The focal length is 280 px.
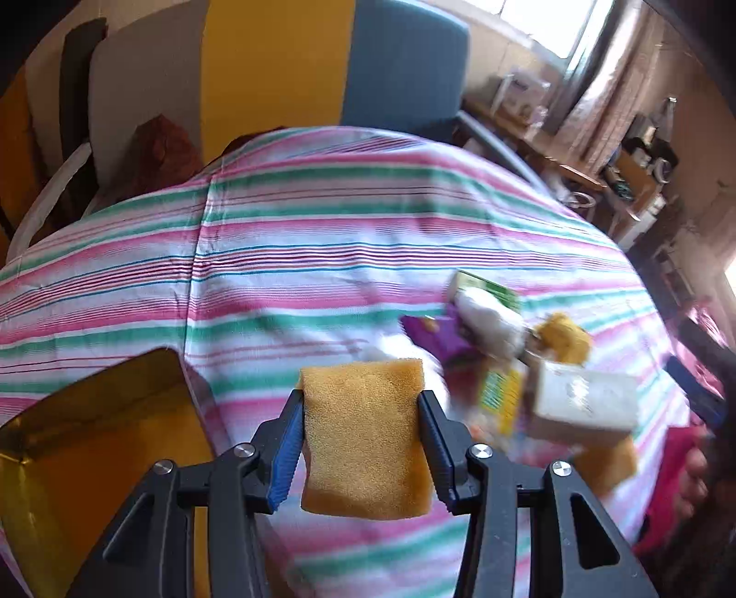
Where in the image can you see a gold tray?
[97,442]

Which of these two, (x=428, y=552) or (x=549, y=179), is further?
(x=549, y=179)

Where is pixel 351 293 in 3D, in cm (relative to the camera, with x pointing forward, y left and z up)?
(24.1, 1.0, 2.3)

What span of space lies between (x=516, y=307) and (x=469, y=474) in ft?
0.721

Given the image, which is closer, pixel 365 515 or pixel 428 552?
pixel 365 515

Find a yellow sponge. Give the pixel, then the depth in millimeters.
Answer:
(366, 437), 105 millimeters

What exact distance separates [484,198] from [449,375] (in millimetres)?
268

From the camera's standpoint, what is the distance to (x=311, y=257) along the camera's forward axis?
25.2 centimetres

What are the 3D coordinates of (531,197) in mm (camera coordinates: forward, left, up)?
(406, -304, 221)

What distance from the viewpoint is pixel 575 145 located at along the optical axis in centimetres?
94.7

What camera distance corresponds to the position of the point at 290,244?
10.04 inches

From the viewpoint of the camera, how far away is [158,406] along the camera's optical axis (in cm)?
15.8

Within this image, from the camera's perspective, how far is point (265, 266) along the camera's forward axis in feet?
0.776

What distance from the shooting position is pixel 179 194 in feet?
0.851

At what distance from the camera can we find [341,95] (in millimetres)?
579

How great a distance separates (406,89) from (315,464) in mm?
880

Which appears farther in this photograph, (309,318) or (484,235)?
(484,235)

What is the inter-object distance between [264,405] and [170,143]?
68.8 cm

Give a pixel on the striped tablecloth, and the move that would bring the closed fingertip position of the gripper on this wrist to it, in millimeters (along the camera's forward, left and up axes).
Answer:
[322, 258], offset (124, 37, 92)

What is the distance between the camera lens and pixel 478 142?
0.660 meters
